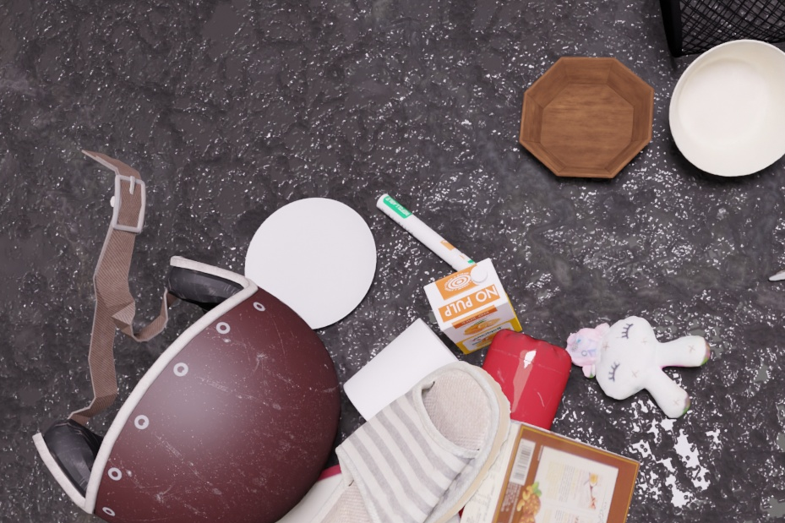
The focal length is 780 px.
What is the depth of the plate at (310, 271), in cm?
76.8
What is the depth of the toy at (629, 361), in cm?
68.5
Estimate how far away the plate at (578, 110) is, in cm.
74.9
